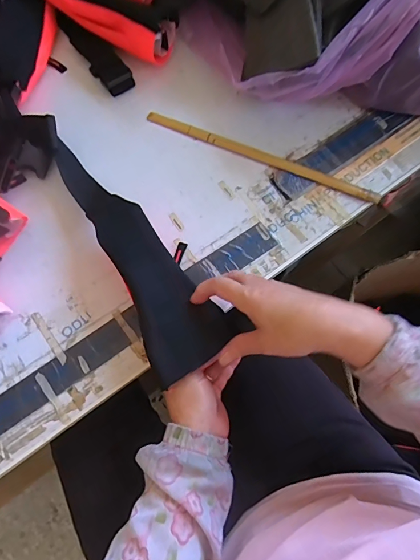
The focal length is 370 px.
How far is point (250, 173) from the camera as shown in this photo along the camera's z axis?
514mm

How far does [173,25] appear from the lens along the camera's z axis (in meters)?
0.537

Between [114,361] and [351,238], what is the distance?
2.988ft

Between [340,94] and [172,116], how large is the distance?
0.846 feet

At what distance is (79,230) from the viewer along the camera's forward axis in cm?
48.2

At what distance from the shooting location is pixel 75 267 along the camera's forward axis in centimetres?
47.2

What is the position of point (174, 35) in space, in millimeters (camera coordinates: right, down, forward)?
(-51, -356, 545)

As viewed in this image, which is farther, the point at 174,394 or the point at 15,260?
the point at 15,260

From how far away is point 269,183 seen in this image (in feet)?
1.659

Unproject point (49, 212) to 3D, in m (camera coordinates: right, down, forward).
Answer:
(-0.209, -0.087, 0.487)

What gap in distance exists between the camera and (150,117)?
0.530 meters

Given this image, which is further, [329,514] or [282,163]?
[282,163]

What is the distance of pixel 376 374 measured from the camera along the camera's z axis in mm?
309

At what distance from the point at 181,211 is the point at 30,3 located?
38.5 centimetres

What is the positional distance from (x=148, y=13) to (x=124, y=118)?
15.9cm

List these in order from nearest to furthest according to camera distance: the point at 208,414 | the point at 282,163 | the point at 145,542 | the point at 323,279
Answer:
the point at 145,542
the point at 208,414
the point at 282,163
the point at 323,279

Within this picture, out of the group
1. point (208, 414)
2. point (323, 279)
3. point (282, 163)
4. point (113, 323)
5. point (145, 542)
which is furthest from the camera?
point (323, 279)

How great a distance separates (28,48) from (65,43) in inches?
2.42

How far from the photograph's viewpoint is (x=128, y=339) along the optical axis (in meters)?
0.443

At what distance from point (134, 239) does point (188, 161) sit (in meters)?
0.159

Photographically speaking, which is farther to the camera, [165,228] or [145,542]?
[165,228]

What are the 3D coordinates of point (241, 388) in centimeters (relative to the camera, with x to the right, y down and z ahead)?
(4.2, 14.5, 50.0)

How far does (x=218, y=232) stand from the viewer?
48.8 centimetres
